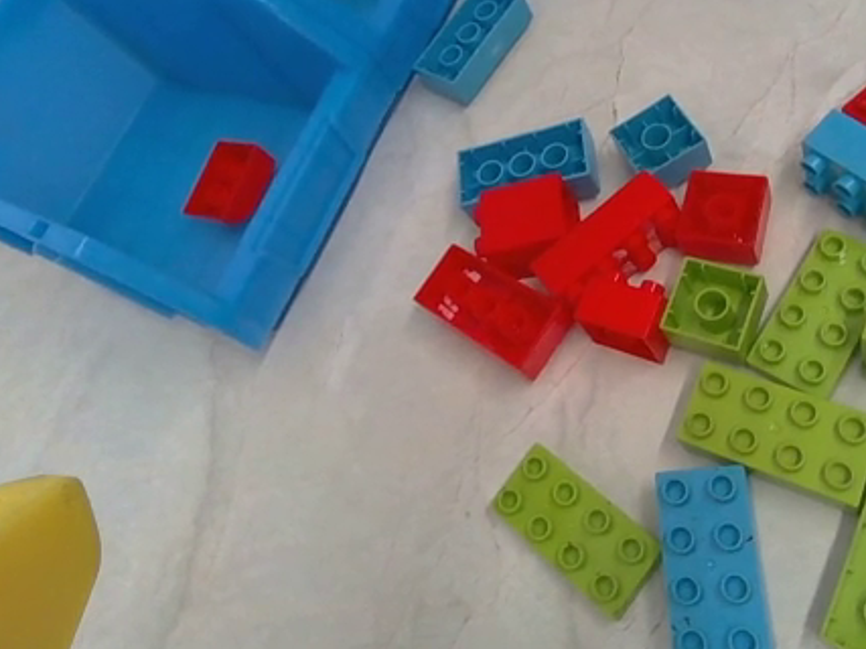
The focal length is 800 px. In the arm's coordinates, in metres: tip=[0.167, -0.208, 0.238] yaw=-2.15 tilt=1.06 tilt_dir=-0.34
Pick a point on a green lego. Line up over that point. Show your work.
Green lego: pixel (806, 345)
Where the gripper would land: (734, 637)
Offset right in the picture ~ 0.041 m
Offset up in the picture ~ 0.097 m
Picture right, in the arm's axes = (cos(yaw), sin(yaw)) = (cos(-2.15), sin(-2.15)) = (-0.547, -0.837)
Picture up, in the arm's axes = (-sin(yaw), cos(yaw)) = (0.837, -0.547)
Move = offset right * picture right + offset up * picture up = 0.041 * (-0.547, -0.837) + 0.097 * (0.837, -0.547) = (0.059, -0.087) m
New position = tip + move = (0.167, -0.208) + (0.059, -0.087) = (0.226, -0.295) m
Length of the move = sqrt(0.059**2 + (-0.087)**2) = 0.105 m
Lined up before moving (within 0.02 m)? 0.105 >= 0.02, so no
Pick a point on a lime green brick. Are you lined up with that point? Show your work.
Lime green brick: pixel (714, 305)
Where the gripper would land: (734, 637)
Offset right in the picture ~ 0.011 m (as if seen from straight overhead; perspective puts the point's pixel left of the landing spot)
Offset up in the picture ~ 0.118 m
Picture right, in the arm's axes = (cos(yaw), sin(yaw)) = (cos(-2.15), sin(-2.15)) = (-0.547, -0.837)
Picture up, in the arm's axes = (-sin(yaw), cos(yaw)) = (0.837, -0.547)
Move = offset right * picture right + offset up * picture up = 0.011 * (-0.547, -0.837) + 0.118 * (0.837, -0.547) = (0.093, -0.074) m
New position = tip + move = (0.167, -0.208) + (0.093, -0.074) = (0.260, -0.282) m
Length of the move = sqrt(0.093**2 + (-0.074)**2) = 0.119 m
Lined up (within 0.02 m)? 0.119 >= 0.02, so no
